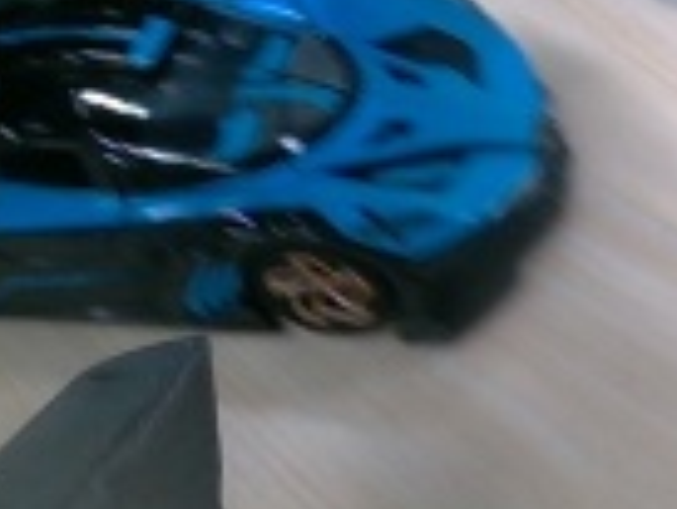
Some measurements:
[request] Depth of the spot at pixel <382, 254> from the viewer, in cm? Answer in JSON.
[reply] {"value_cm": 15.9}
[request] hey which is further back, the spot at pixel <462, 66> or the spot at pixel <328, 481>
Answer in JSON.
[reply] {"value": "spot at pixel <462, 66>"}
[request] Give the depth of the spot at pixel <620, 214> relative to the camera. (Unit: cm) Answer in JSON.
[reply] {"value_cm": 17.6}
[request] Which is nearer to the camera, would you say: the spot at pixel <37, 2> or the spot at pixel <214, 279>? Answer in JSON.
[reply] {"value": "spot at pixel <214, 279>"}
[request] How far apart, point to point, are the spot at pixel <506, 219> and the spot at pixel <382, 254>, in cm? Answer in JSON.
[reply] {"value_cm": 2.1}
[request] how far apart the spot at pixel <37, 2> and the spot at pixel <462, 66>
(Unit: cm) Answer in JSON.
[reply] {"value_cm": 7.7}
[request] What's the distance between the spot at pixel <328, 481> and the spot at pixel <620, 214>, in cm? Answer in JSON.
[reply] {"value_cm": 6.6}
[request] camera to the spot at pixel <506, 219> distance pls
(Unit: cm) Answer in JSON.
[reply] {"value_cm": 16.5}
